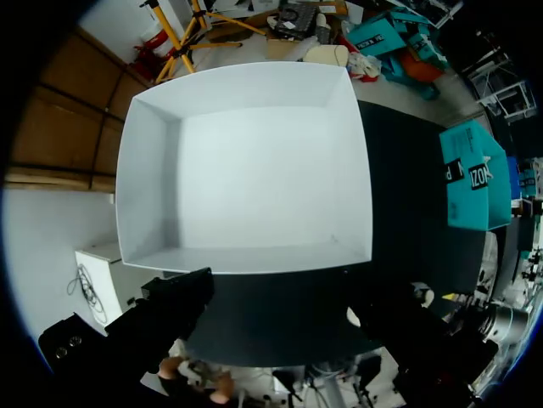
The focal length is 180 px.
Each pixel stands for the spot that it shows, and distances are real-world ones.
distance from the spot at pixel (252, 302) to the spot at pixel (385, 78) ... 195 cm
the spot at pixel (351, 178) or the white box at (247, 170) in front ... the spot at pixel (351, 178)
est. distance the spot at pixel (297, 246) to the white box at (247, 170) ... 17 cm
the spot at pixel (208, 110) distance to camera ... 32 cm
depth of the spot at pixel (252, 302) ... 35 cm
